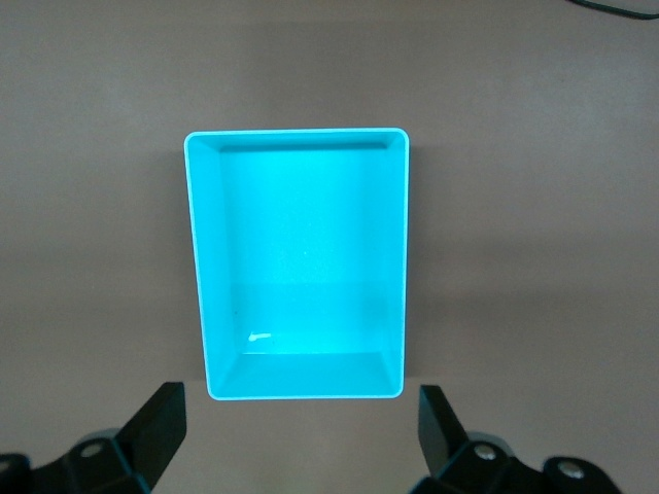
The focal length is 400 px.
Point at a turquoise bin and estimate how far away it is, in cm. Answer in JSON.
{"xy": [299, 211], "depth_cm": 52.8}
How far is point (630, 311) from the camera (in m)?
0.556
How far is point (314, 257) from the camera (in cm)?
54.1
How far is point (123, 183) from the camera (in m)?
0.524
